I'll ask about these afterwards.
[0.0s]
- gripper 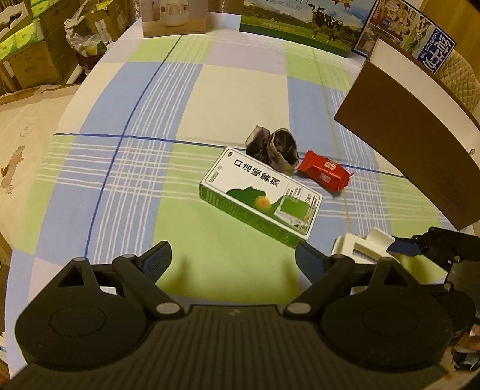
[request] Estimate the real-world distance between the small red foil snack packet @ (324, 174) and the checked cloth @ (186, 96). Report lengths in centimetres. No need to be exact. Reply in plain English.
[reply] Straight line: 22 cm.
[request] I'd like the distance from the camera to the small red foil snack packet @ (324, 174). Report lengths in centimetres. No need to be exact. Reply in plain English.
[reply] Roughly 24 cm.
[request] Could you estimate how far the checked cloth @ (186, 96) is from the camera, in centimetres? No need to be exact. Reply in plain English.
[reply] Somewhere near 30 cm.
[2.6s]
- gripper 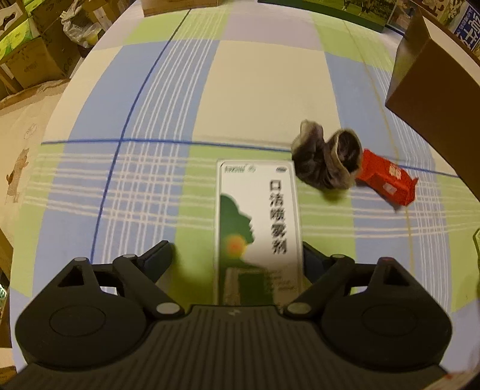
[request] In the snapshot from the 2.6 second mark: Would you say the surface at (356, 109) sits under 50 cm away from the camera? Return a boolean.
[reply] True
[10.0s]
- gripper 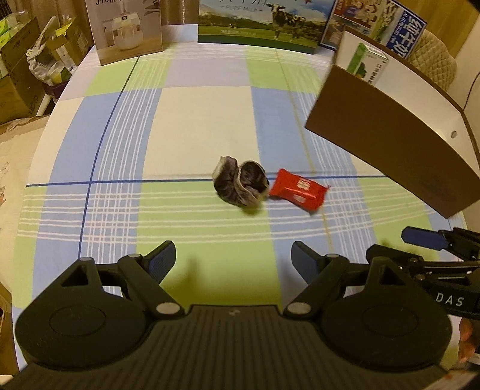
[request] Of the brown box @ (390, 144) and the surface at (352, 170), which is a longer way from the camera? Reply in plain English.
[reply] The surface at (352, 170), by depth.
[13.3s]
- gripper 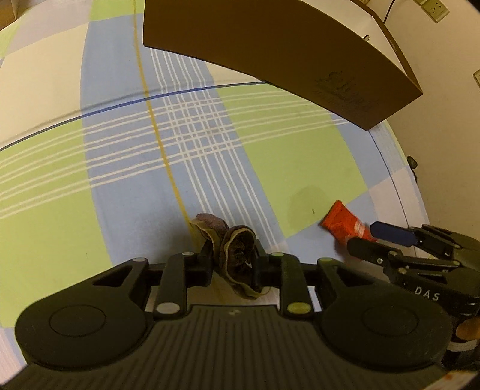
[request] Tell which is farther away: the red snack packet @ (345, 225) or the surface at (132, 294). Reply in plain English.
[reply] The red snack packet @ (345, 225), it's more distant.
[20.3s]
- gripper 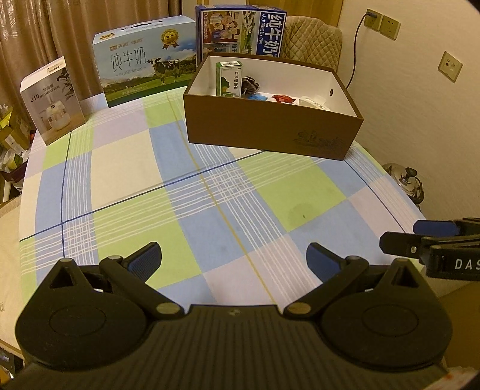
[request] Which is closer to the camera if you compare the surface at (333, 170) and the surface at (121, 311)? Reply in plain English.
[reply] The surface at (121, 311) is in front.
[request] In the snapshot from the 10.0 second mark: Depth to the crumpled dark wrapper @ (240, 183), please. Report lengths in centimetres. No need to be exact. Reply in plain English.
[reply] Around 21 cm.
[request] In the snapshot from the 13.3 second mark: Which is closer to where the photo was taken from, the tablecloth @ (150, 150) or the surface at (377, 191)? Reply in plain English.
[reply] The tablecloth @ (150, 150) sits closer.
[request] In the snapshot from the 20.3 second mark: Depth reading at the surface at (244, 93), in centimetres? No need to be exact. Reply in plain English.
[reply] It's about 57 cm away.
